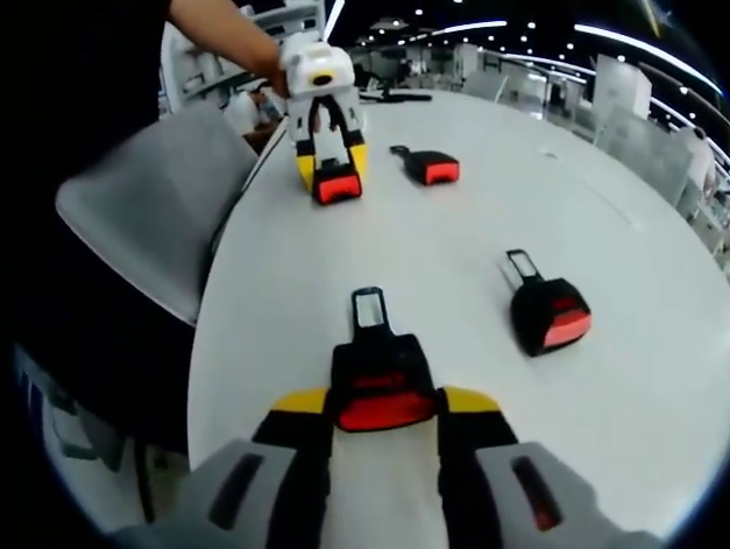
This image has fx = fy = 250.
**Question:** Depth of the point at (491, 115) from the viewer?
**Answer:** About 0.651 m

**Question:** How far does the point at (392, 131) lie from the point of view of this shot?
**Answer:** About 0.473 m

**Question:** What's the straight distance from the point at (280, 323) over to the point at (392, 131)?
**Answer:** About 0.482 m

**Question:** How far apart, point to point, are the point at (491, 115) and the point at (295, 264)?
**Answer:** About 0.874 m

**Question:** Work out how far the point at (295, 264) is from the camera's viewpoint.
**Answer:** About 0.205 m

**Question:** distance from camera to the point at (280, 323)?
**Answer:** About 0.164 m

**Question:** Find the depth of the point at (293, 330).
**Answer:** About 0.160 m

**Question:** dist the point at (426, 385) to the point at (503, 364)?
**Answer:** About 0.059 m

